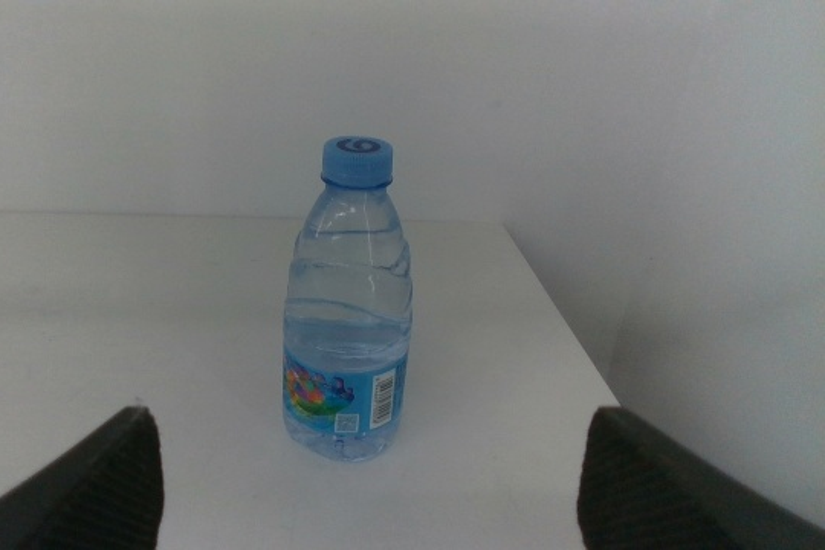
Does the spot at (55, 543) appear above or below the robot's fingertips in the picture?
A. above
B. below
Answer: B. below
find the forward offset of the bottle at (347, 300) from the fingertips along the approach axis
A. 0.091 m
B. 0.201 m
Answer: B. 0.201 m
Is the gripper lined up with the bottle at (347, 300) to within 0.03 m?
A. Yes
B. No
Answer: B. No
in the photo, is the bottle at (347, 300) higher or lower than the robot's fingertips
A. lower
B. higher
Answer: B. higher
